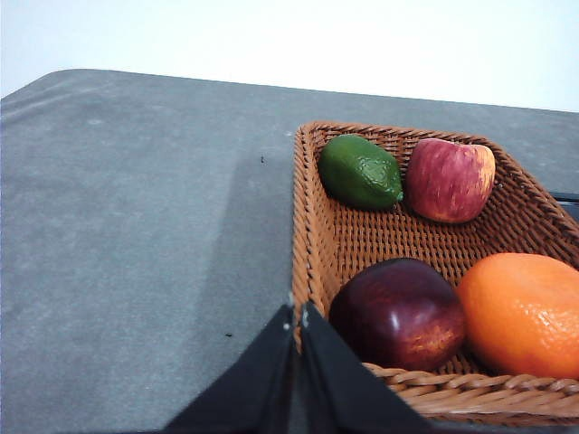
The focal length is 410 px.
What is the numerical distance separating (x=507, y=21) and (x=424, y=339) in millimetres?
639

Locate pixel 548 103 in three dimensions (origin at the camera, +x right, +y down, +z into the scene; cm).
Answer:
(43.6, -19.9, 72.8)

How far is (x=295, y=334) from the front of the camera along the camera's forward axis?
0.11 m

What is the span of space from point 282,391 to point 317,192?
237mm

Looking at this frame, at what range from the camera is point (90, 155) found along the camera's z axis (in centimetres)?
43.5

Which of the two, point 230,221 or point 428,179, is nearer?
point 428,179

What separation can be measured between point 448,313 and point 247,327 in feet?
0.41

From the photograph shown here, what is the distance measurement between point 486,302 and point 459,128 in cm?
45.3

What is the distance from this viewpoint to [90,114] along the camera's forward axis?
52.2cm

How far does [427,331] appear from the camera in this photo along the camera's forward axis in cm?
19.5

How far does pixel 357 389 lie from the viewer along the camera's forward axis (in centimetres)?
8.0

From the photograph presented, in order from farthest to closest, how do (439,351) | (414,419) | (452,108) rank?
(452,108), (439,351), (414,419)

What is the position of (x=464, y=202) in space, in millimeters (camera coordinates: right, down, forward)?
(131, -12, 331)

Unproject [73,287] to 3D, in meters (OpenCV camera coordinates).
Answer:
(-0.153, 0.048, 0.279)

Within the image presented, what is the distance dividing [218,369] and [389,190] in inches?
7.75

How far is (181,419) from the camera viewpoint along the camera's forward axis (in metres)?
0.07

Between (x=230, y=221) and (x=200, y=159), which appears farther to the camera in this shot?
(x=200, y=159)

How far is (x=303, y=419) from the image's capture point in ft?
0.72

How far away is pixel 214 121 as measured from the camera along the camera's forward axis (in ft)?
1.79

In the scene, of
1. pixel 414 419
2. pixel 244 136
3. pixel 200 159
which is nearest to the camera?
pixel 414 419

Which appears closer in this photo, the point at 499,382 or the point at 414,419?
the point at 414,419

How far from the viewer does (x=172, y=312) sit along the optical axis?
269 millimetres

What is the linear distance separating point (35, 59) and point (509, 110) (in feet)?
2.62
